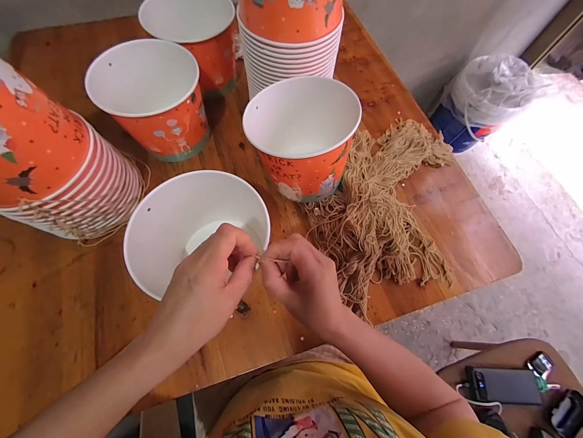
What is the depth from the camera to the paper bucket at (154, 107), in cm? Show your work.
Edge pixels: (85, 90), (201, 90)
True size across the line of sight ≈ 20.7 cm
Size in pixels = 201 - 85 = 116 px
Focal length ≈ 250 px
Depth = focal length * true size / size in pixels = 250 * 20.7 / 116 = 44.6 cm
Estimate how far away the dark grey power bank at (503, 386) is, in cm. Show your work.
Edge pixels: (468, 386), (539, 389)
True size across the line of sight ≈ 17.3 cm
Size in pixels = sqrt((539 - 468)^2 + (389 - 386)^2) = 71 px
Depth = focal length * true size / size in pixels = 250 * 17.3 / 71 = 60.9 cm
